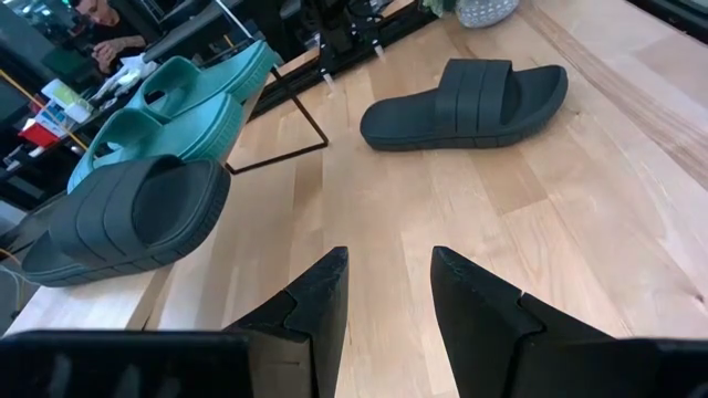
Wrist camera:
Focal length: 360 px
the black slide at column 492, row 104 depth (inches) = 14.1
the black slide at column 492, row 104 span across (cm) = 9.6
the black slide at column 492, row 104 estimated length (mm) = 226
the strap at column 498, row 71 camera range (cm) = 37.1
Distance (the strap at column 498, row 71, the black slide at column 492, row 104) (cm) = 4.2
